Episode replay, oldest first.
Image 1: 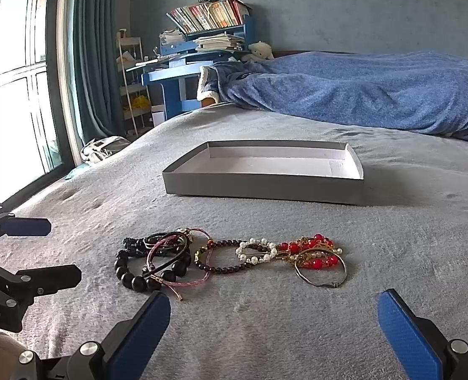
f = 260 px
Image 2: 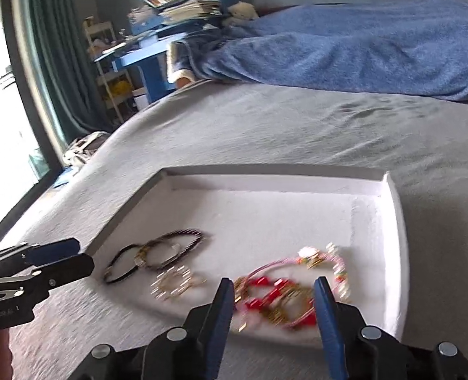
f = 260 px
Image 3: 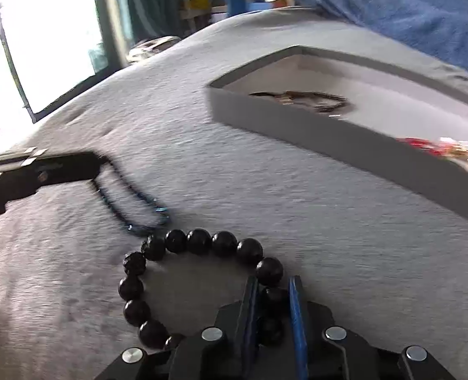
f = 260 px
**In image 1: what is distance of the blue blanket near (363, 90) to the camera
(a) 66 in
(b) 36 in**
(b) 36 in

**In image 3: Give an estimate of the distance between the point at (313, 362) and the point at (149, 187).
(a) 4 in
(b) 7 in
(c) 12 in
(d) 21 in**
(b) 7 in

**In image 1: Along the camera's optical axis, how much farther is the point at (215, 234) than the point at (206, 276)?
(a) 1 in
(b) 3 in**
(b) 3 in

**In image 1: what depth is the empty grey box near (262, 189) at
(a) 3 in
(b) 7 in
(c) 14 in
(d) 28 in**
(c) 14 in

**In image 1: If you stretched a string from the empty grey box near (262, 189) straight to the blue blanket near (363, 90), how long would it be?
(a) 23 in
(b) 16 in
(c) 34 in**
(c) 34 in

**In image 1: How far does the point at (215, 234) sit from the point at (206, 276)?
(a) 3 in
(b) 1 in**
(a) 3 in

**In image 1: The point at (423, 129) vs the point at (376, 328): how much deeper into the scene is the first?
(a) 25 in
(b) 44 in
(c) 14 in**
(a) 25 in

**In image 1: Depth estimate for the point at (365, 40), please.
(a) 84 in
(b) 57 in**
(b) 57 in

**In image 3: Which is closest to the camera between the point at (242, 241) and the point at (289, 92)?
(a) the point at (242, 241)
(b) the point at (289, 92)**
(a) the point at (242, 241)

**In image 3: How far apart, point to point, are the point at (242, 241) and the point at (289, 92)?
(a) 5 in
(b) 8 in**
(b) 8 in

